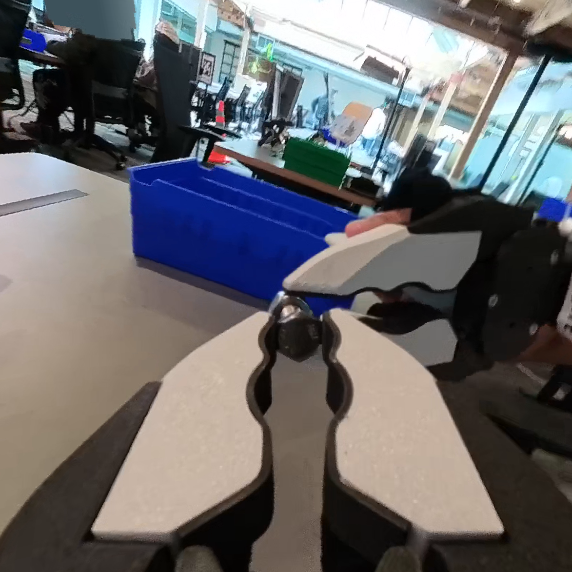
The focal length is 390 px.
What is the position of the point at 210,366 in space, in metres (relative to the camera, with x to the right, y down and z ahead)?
(-0.019, 0.021, 0.098)

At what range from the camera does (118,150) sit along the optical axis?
3.963 m

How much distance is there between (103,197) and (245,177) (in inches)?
9.36

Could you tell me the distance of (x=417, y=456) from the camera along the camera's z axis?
0.230ft

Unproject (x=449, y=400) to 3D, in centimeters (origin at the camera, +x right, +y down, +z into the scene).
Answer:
(3.7, 2.6, 8.4)

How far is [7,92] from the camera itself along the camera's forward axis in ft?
9.229

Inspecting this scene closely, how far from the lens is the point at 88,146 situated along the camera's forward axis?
13.278 feet

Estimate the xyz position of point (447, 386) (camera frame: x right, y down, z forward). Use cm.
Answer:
(3.8, 2.4, 8.8)

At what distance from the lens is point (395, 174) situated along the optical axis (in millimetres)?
4054

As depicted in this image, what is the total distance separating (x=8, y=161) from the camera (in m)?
0.712

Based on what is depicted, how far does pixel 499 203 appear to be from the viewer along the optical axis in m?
0.182

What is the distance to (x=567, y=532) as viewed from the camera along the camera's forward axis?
0.055m

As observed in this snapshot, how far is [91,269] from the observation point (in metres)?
0.457
